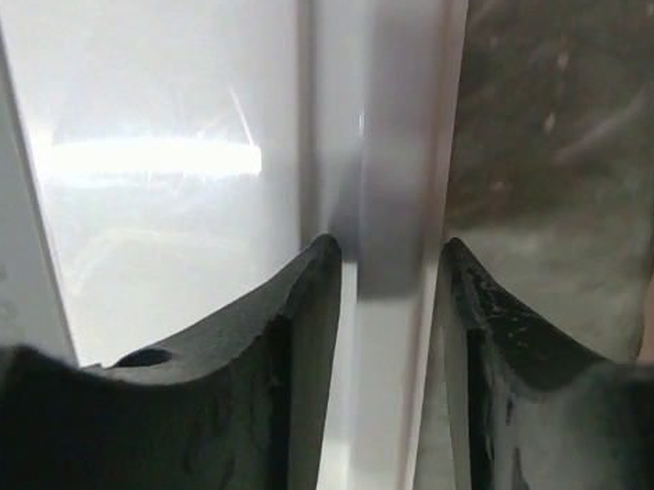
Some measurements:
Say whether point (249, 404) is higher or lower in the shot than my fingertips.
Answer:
Point (249, 404) is lower in the shot.
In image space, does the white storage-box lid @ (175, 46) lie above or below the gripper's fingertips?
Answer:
In the photo, the white storage-box lid @ (175, 46) is above the gripper's fingertips.
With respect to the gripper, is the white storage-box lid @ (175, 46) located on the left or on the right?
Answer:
In the photo, the white storage-box lid @ (175, 46) is found to the left of the gripper.
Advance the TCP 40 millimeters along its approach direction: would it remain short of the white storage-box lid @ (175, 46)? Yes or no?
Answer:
no
